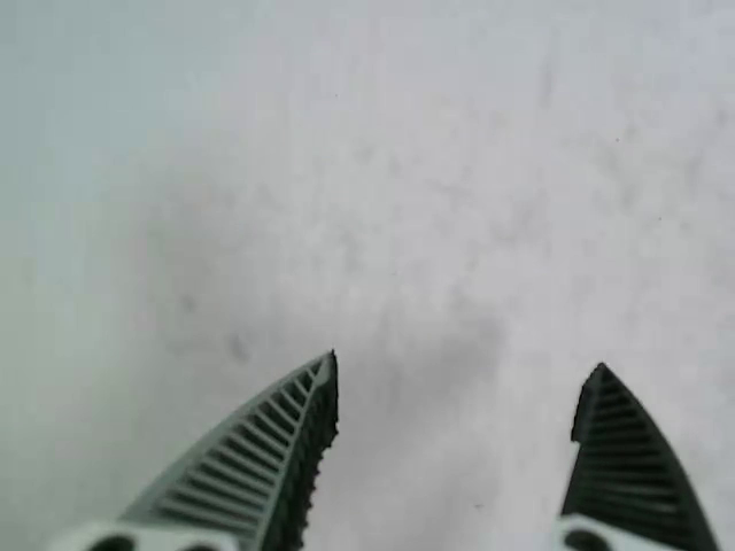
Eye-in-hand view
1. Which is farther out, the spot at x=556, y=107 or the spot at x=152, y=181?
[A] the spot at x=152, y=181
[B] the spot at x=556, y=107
[A] the spot at x=152, y=181
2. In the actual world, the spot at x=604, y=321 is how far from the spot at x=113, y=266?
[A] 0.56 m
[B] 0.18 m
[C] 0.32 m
[B] 0.18 m
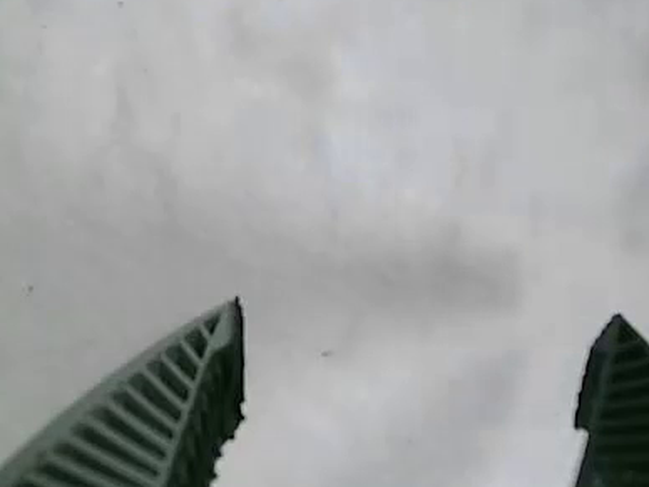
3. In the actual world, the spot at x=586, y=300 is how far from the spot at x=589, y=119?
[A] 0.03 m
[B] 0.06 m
[A] 0.03 m
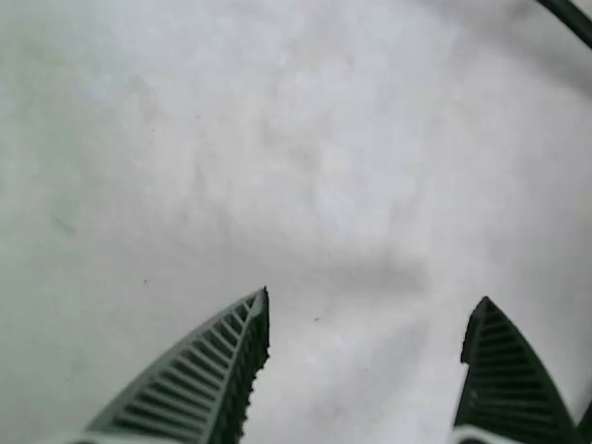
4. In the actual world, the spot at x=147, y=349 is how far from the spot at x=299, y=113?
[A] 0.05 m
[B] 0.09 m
[B] 0.09 m
